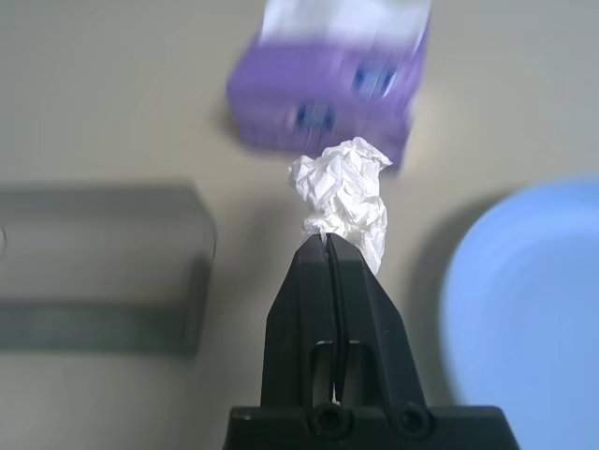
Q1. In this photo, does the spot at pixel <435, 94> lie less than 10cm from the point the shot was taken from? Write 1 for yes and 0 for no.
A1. 0

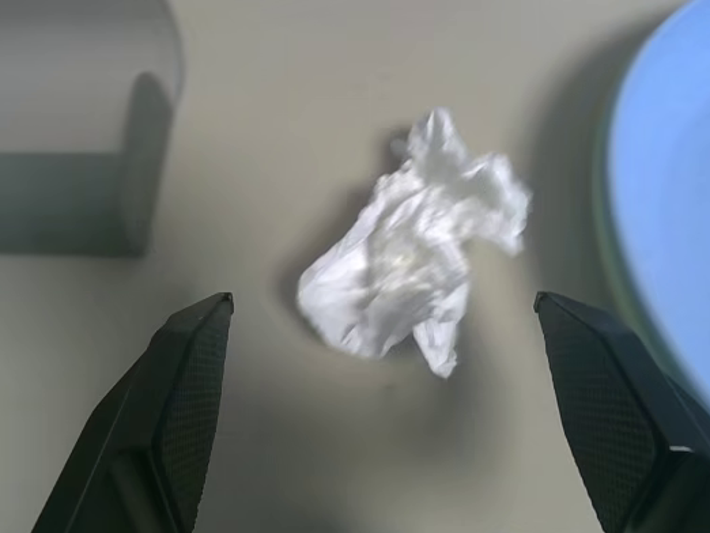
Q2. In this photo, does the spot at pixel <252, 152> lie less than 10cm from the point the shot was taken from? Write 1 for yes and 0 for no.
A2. 0

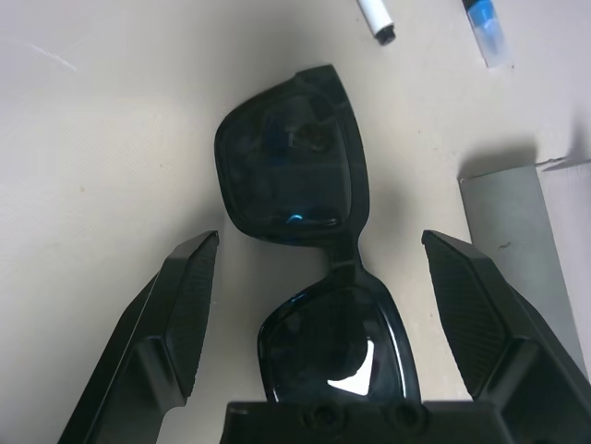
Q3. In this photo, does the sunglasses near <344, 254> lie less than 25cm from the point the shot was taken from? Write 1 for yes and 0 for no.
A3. 1

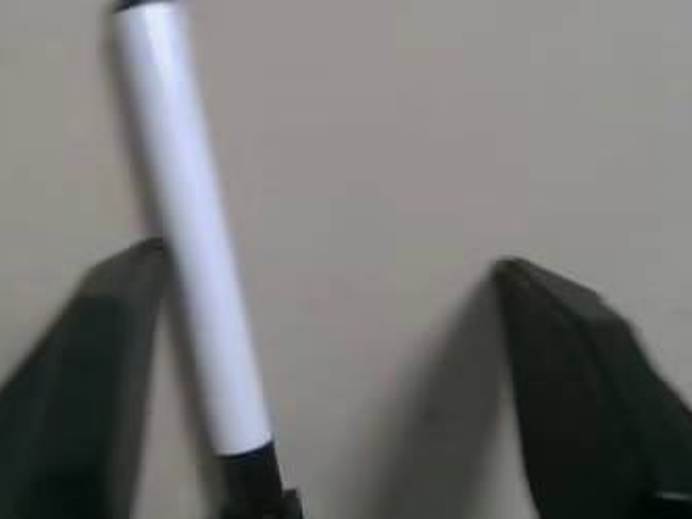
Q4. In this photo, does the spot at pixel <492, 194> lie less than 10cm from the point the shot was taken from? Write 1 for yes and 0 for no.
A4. 0

